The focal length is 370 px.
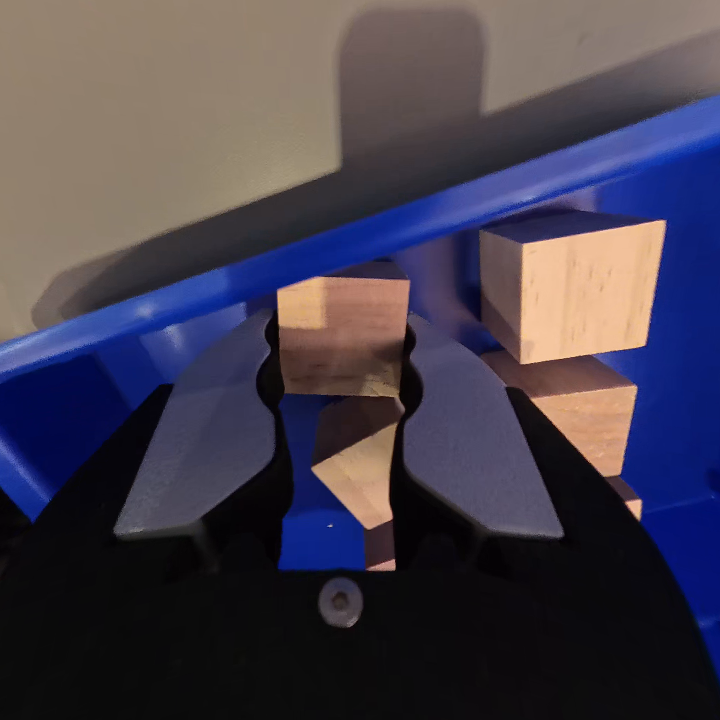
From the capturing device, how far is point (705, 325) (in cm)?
16.1

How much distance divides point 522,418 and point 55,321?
7.20 inches

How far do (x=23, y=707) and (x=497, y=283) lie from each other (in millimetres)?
138

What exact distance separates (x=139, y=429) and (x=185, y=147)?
105 mm

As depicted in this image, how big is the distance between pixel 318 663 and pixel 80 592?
0.035 m

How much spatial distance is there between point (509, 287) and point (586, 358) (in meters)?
0.051

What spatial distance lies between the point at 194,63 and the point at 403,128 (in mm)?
73

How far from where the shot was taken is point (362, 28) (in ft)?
0.372

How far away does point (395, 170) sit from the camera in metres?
0.132

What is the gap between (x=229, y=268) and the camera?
0.066 metres

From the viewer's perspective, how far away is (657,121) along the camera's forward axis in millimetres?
61

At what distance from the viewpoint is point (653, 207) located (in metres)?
0.139

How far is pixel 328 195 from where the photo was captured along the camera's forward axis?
0.442 ft

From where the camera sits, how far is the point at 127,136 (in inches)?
4.86

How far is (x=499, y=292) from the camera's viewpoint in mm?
129

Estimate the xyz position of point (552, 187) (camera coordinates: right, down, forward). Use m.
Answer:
(0.035, -0.032, 0.068)

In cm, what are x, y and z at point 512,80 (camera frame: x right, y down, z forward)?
(5.1, -9.4, 12.2)

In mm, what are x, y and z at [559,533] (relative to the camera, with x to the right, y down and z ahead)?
(33, 28, 64)
